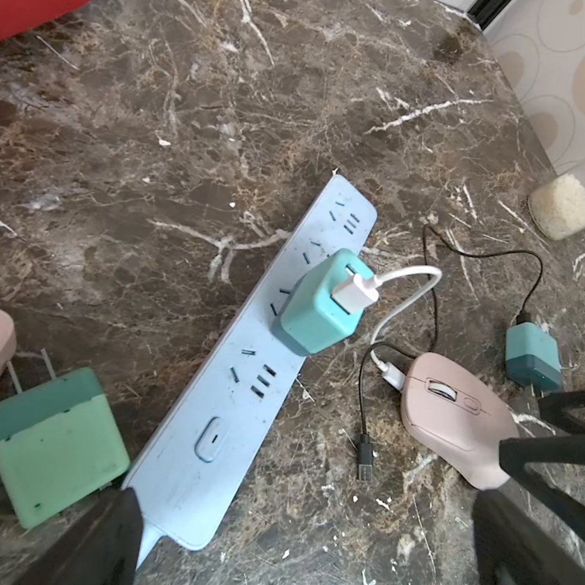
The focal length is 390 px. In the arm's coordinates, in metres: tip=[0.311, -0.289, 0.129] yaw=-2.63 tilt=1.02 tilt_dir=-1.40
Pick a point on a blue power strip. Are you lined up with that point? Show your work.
Blue power strip: pixel (232, 415)
Spot straight below the gripper: (200, 506)
Error right in the picture: about 0.011 m
Error up in the picture: about 0.036 m
Picture right, in the arm's axes = (cos(yaw), sin(yaw)) = (cos(-2.63), sin(-2.63)) = (-0.872, -0.490)
Picture up, in the arm's axes = (-sin(yaw), cos(yaw)) = (0.490, -0.872)
Move = error right * picture right + error up * picture up = 0.011 * (-0.872, -0.490) + 0.036 * (0.490, -0.872) = (0.008, -0.037) m
Goal = tip + move = (0.311, -0.289) + (0.008, -0.037) = (0.319, -0.326) m
Distance to move = sqrt(0.008^2 + (-0.037)^2) = 0.038 m
Lined up (within 0.02 m)? 0.038 >= 0.02, so no
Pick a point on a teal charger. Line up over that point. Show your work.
Teal charger: pixel (319, 307)
Spot straight below the gripper: (200, 506)
Error right in the picture: about 0.033 m
Error up in the picture: about 0.075 m
Picture right, in the arm's axes = (cos(yaw), sin(yaw)) = (cos(-2.63), sin(-2.63)) = (-0.872, -0.490)
Picture up, in the arm's axes = (-sin(yaw), cos(yaw)) = (0.490, -0.872)
Move = error right * picture right + error up * picture up = 0.033 * (-0.872, -0.490) + 0.075 * (0.490, -0.872) = (0.008, -0.082) m
Goal = tip + move = (0.311, -0.289) + (0.008, -0.082) = (0.319, -0.371) m
Distance to move = sqrt(0.008^2 + (-0.082)^2) = 0.082 m
Lined up before the move (within 0.02 m)? 0.082 >= 0.02, so no
